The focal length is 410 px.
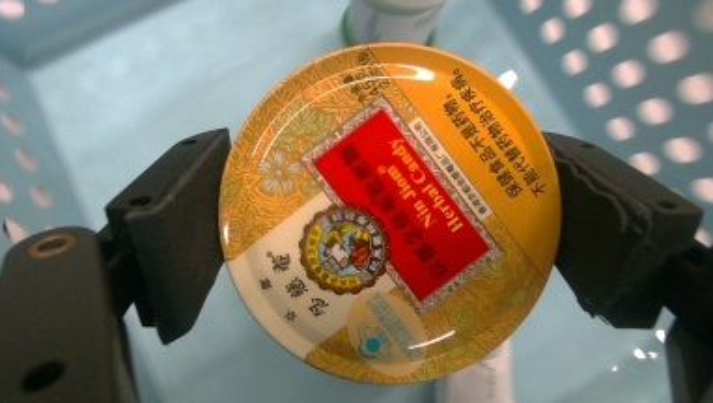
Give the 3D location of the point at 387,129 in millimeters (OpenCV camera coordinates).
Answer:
(6, -13, 75)

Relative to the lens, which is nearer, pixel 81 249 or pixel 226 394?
pixel 81 249

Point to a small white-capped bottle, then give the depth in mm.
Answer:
[398, 0], 125 mm

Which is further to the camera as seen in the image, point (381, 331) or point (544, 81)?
point (544, 81)

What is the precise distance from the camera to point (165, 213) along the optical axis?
6.4 centimetres

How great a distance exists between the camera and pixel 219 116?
16.6 centimetres

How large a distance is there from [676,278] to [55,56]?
22.0 cm

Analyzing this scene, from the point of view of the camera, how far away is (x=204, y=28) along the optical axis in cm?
17.3

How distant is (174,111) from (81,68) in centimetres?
4.6

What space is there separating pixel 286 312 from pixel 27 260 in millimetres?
42

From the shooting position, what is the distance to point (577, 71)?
0.15m

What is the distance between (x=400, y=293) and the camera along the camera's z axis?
3.01 inches

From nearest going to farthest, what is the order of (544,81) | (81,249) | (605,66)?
1. (81,249)
2. (605,66)
3. (544,81)

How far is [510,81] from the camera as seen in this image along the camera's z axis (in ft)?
0.56

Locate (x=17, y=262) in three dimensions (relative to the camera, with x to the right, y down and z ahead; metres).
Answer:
(-0.051, 0.009, 0.060)

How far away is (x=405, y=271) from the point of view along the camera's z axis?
0.250 ft

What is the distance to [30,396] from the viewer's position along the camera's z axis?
1.61 inches

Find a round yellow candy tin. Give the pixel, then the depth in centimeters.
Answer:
(385,215), 7.6 centimeters

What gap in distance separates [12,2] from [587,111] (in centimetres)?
22.0
